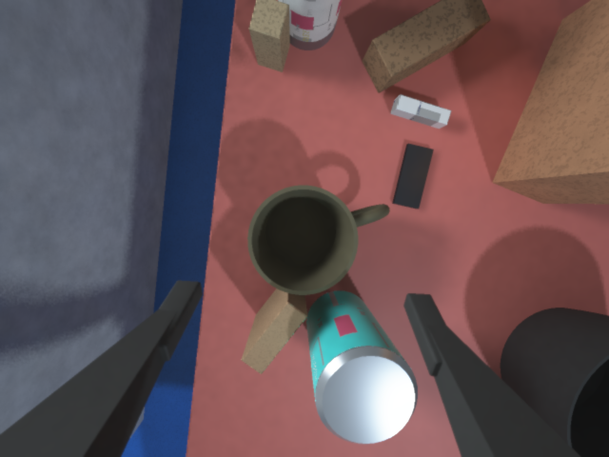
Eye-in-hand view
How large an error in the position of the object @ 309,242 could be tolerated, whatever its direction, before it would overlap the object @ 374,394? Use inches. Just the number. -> 1.0
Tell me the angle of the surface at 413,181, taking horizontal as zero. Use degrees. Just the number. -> 0
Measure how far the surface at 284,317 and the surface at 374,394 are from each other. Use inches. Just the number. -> 3.0
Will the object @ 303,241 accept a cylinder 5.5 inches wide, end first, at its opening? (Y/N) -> N.
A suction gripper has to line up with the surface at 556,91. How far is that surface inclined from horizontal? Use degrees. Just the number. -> 90
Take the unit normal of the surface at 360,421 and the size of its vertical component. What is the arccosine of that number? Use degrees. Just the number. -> 0
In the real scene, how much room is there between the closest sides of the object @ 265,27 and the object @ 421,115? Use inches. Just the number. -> 4.4
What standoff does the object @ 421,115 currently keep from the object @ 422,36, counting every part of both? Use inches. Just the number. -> 0.5
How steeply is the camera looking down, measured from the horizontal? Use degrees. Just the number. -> 84
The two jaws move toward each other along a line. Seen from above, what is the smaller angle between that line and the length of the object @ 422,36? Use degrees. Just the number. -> 33
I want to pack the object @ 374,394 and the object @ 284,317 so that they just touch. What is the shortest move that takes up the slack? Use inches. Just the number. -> 0.8
